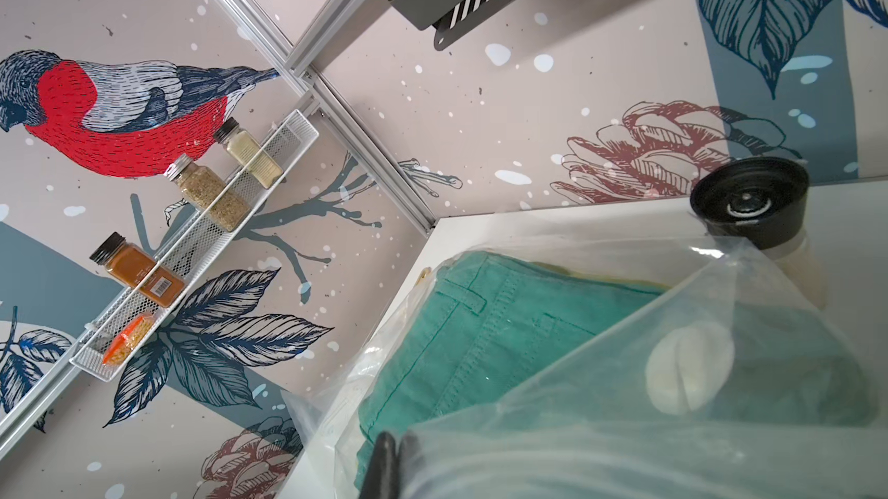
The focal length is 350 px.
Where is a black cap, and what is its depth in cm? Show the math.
Pixel: (749, 201)
Opposite edges: (740, 236), (758, 157)
Span in the image = √((758 - 740)² + (236 - 157)²) = 81 px
Physical span ≈ 6.3 cm
Depth = focal length × physical span / span in the image = 350 × 6.3 / 81 = 27.2 cm
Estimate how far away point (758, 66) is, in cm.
33.8
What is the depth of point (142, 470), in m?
0.559
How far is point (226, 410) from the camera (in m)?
0.629
